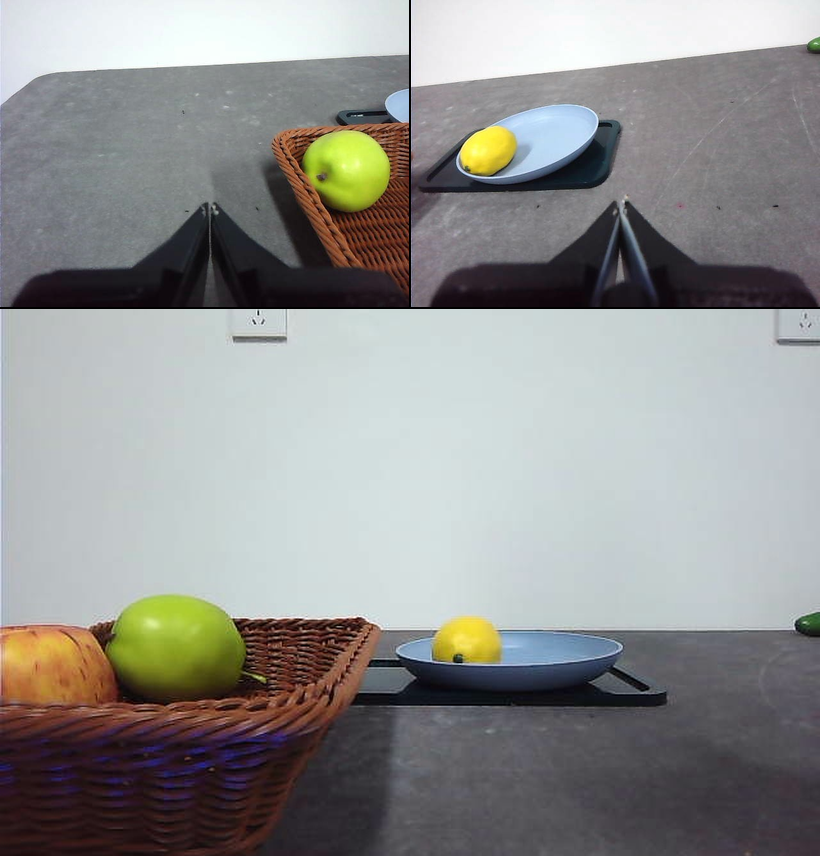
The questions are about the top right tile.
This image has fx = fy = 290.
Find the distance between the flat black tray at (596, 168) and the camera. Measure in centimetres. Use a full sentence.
The z-distance from the camera to the flat black tray at (596, 168) is 36.9 centimetres.

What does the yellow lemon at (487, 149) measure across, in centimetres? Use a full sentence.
To fit around the yellow lemon at (487, 149), the fingers should spread 7.5 centimetres.

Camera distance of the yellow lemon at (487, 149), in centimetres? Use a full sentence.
From the lens, the yellow lemon at (487, 149) is about 35.5 centimetres away.

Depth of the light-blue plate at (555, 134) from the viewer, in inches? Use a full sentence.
Relative to the camera, the light-blue plate at (555, 134) sits at a depth of 17.5 inches.

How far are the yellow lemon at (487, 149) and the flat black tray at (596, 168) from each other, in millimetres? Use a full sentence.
The estimated distance from the flat black tray at (596, 168) to the yellow lemon at (487, 149) is 135 millimetres.

